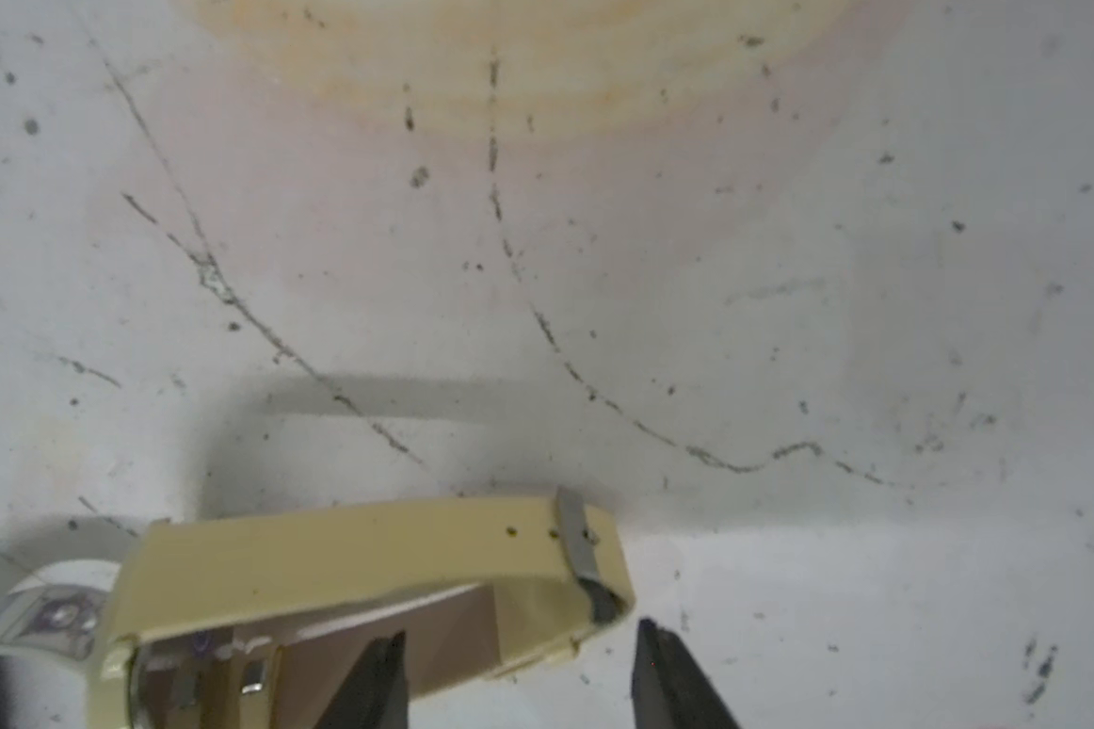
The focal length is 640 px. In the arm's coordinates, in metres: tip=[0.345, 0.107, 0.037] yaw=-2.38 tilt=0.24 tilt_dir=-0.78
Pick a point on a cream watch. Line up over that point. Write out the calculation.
Cream watch: at (364, 570)
Going straight down, the gripper lands at: (518, 629)
Offset right in the image: about -0.022 m
Offset up in the image: about 0.016 m
Image right, in the arm's axes = (cos(yaw), sin(yaw)) = (cos(-2.38), sin(-2.38)) = (-0.724, -0.690)
Image up, in the arm's axes = (-sin(yaw), cos(yaw)) = (0.690, -0.724)
Move = offset right * image right + offset up * image up = -0.022 * (-0.724, -0.690) + 0.016 * (0.690, -0.724) = (0.027, 0.004) m
Target = tip + move = (0.345, 0.107) + (0.027, 0.004) = (0.372, 0.111) m
Distance to move = sqrt(0.027^2 + 0.004^2) = 0.027 m
Lined up before moving (within 0.02 m)? 0.027 >= 0.02, so no
